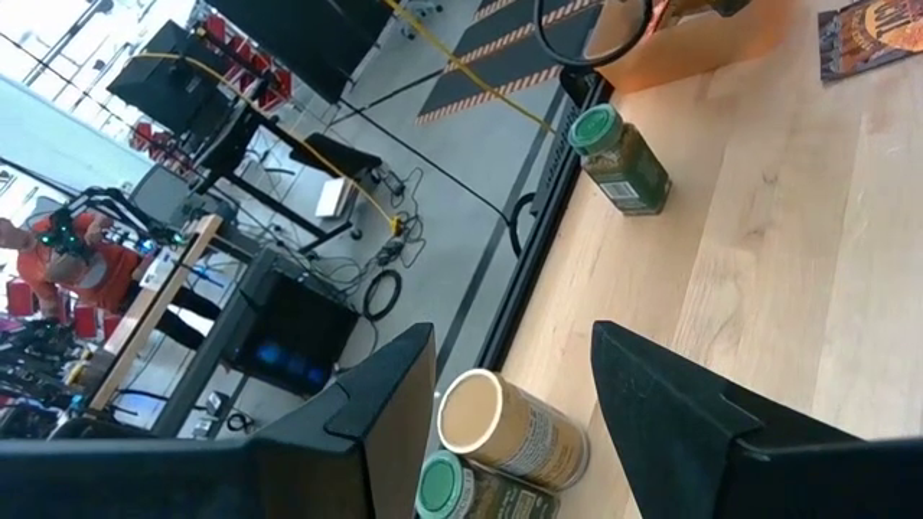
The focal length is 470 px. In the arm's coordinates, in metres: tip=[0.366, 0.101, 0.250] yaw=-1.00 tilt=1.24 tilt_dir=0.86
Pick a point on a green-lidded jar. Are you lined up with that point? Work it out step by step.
Green-lidded jar: at (623, 166)
Spot straight below the gripper: below the picture
Gap right in the picture ≈ 0.013 m
Gap up in the picture ≈ 0.274 m
Picture right, in the arm's axes = (cos(yaw), sin(yaw)) = (cos(-1.00), sin(-1.00)) = (0.540, -0.841)
Picture up, in the arm's axes = (-sin(yaw), cos(yaw)) = (0.841, 0.540)
Move = gap right · picture right + gap up · picture up = 0.013 · (0.540, -0.841) + 0.274 · (0.841, 0.540) = (0.237, 0.137) m
Target = tip + move = (0.366, 0.101) + (0.237, 0.137) = (0.603, 0.238) m
Distance to move = √(0.237² + 0.137²) = 0.274 m
Lined up (within 0.02 m)? 0.274 ≥ 0.02, so no
